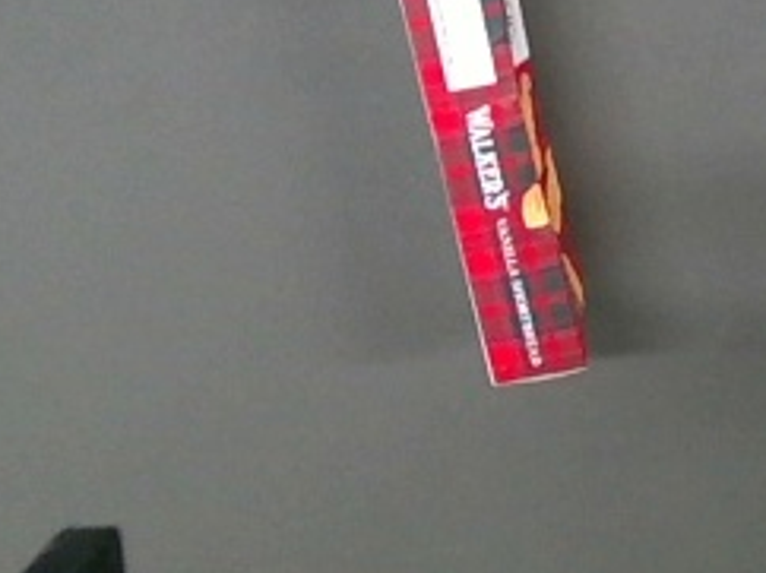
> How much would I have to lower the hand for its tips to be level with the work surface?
17.0 in.
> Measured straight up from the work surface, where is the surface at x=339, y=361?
0.0 in.
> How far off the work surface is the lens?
22.8 in.
